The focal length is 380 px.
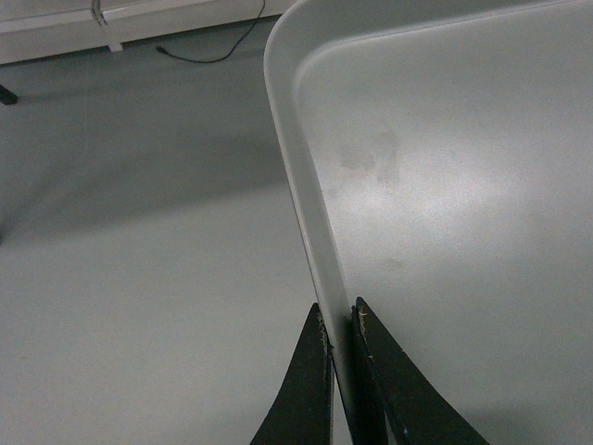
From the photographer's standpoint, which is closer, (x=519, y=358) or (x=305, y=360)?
(x=305, y=360)

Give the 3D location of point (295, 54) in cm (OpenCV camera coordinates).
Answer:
(-0.2, -6.0, 12.7)

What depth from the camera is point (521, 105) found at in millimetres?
122

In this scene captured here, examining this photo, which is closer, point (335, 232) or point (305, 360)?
point (305, 360)

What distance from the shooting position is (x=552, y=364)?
4.08 inches

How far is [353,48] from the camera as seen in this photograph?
132mm

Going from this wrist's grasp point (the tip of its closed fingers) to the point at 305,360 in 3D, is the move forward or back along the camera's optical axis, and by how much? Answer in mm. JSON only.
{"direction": "back", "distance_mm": 26}

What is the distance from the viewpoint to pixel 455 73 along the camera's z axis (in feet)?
0.418

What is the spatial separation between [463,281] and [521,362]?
2.7 centimetres

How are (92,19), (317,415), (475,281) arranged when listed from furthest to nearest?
(92,19)
(475,281)
(317,415)

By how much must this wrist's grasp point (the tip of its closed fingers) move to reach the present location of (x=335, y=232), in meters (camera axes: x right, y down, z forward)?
(0.001, -0.022, 0.011)

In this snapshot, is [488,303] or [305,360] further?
[488,303]

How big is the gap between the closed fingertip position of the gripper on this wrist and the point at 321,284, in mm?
9

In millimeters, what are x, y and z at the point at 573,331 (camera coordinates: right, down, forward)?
(78, 30, 106)

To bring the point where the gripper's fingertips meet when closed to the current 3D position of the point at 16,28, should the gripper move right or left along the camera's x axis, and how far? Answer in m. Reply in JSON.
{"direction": "left", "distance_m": 0.943}

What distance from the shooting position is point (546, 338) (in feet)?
0.337

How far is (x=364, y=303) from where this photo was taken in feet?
0.280

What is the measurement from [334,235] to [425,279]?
29 mm

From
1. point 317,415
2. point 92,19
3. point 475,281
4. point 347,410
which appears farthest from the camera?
point 92,19

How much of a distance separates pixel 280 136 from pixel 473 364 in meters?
0.083

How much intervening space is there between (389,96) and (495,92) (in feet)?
0.116

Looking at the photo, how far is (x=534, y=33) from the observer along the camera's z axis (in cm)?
13.1

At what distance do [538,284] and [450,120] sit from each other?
0.057m

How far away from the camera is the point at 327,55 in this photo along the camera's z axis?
0.432 ft

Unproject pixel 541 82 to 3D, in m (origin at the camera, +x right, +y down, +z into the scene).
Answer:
(0.081, -0.049, 0.124)

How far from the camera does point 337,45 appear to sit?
132 mm

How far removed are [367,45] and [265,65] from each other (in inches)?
1.59
